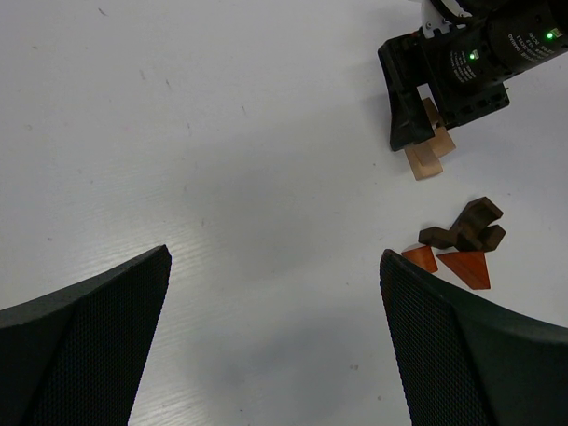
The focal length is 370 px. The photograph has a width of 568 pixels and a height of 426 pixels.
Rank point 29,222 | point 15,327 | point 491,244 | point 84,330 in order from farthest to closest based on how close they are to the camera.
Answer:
1. point 491,244
2. point 29,222
3. point 84,330
4. point 15,327

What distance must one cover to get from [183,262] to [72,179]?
13.4cm

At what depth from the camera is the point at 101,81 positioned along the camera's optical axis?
1.245 ft

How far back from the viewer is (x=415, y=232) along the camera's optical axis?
0.416 m

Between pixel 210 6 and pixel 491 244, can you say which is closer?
pixel 491 244

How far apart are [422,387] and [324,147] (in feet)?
1.110

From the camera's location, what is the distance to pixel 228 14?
428 millimetres

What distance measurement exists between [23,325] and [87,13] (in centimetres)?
43.4

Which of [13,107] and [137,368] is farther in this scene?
[13,107]

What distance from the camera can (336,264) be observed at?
15.30 inches

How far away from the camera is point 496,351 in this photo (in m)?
0.065

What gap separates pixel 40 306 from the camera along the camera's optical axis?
8.7 cm

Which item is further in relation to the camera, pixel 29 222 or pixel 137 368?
pixel 29 222

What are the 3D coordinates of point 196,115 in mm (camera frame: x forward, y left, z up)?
(393, 94, 106)

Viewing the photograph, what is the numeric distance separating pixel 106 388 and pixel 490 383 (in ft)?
0.311

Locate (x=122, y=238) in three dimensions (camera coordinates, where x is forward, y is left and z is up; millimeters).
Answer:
(351, 155, -24)

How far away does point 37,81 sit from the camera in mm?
367

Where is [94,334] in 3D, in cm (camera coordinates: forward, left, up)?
(9.4, 4.9, -3.1)

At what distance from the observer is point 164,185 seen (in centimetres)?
37.0

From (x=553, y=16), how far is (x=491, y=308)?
241 mm

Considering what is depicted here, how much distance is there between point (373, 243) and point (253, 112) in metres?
0.198

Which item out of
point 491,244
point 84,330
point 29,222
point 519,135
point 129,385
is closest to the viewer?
point 84,330

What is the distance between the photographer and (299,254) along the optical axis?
0.383 metres
